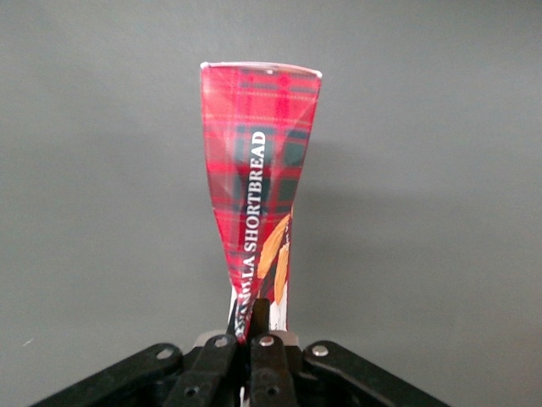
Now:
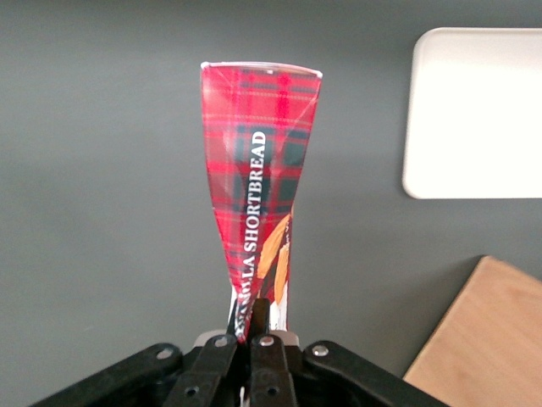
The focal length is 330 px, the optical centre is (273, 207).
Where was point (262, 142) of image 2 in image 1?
moved
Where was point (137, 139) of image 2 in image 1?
hidden
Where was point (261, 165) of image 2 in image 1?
moved
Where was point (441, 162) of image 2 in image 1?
out of view
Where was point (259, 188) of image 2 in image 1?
moved
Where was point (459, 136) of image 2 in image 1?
out of view
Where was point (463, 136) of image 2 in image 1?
out of view
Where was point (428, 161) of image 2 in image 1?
out of view
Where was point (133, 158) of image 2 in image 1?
hidden
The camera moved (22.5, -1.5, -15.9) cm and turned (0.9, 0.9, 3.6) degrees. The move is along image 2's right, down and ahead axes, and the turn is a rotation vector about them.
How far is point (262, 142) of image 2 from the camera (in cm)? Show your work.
In image 1: it moved, so can't triangulate
Depth ~ 11.0 cm
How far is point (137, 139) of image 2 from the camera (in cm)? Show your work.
In image 1: hidden, so can't triangulate
Depth ~ 52.8 cm
